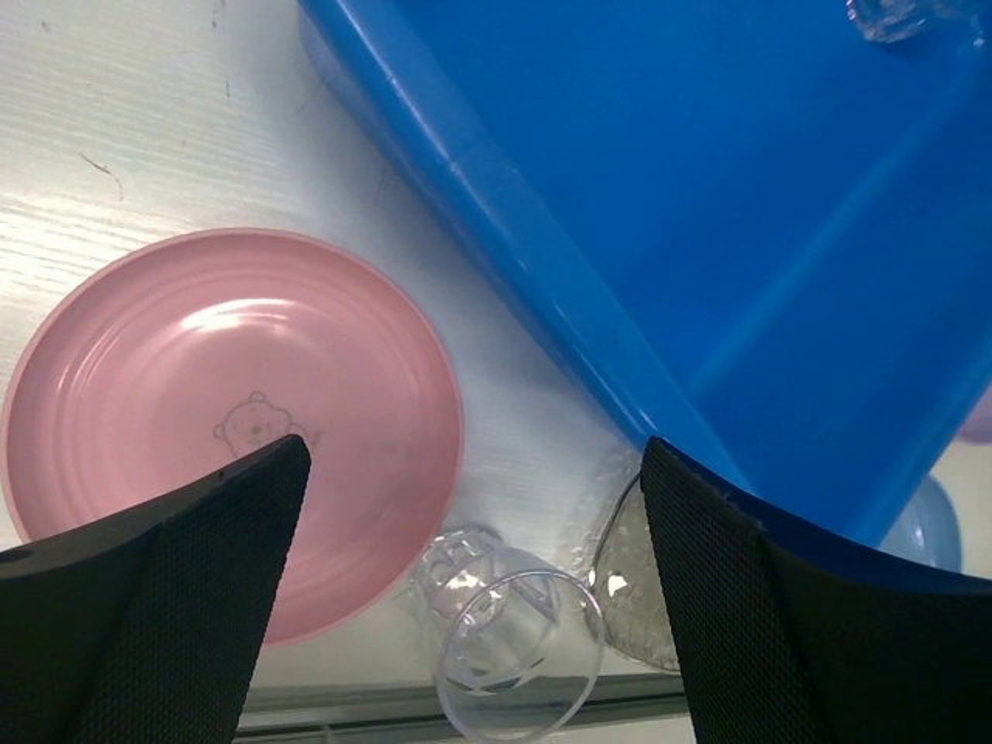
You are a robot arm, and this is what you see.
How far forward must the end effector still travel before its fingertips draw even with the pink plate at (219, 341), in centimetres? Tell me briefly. 11.4 cm from the fingertips.
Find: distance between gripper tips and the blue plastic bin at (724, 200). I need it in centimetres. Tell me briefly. Looks like 31.6 cm.
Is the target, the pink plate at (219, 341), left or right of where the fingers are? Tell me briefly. Confirmed: left.
